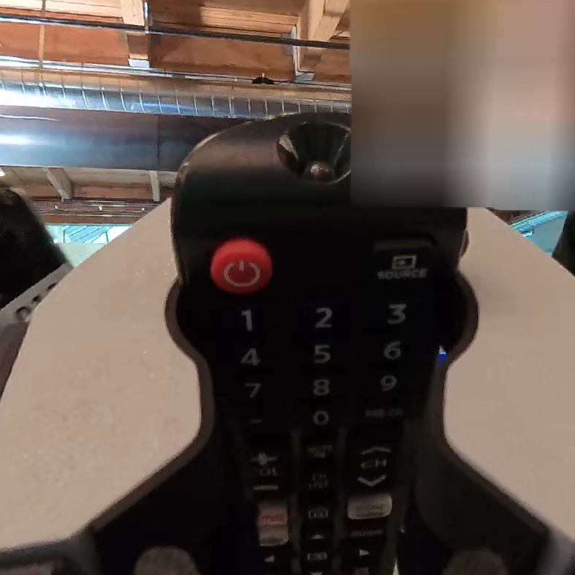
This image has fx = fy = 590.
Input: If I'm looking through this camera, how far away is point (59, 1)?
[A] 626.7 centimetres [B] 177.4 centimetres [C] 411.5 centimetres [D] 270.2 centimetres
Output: C
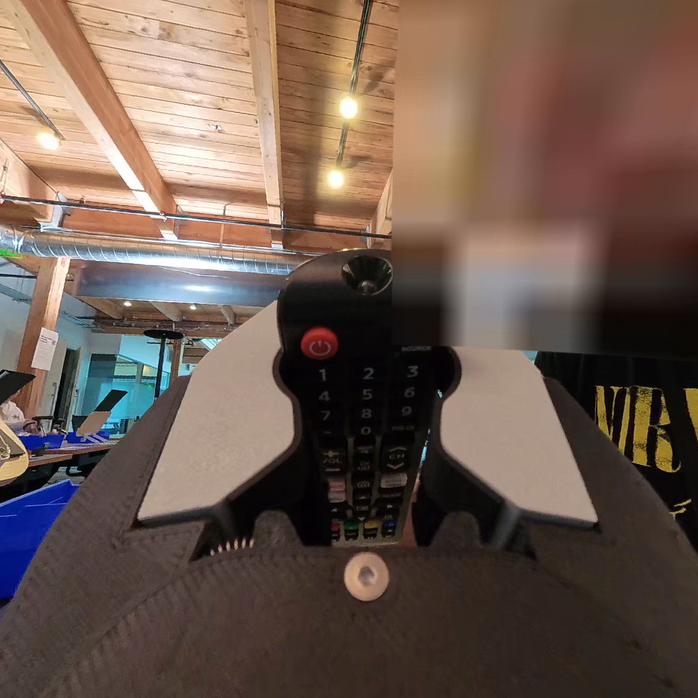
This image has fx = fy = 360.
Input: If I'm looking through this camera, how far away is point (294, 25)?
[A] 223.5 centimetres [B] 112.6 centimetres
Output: A
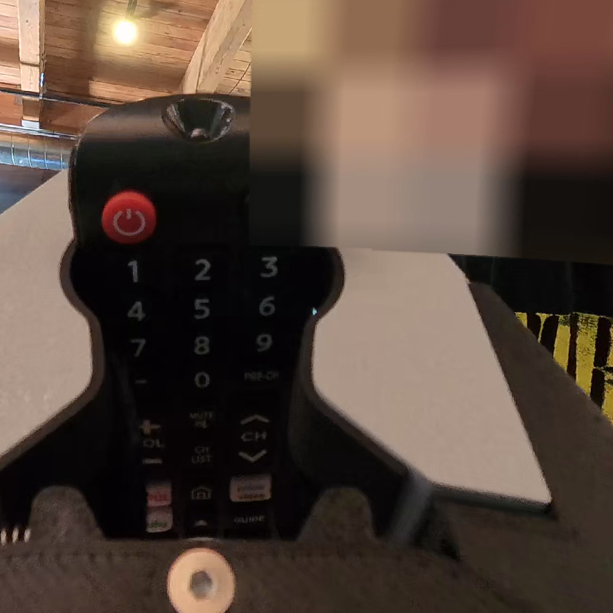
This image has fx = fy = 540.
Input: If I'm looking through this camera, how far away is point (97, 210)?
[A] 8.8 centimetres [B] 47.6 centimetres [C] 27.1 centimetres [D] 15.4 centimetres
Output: A
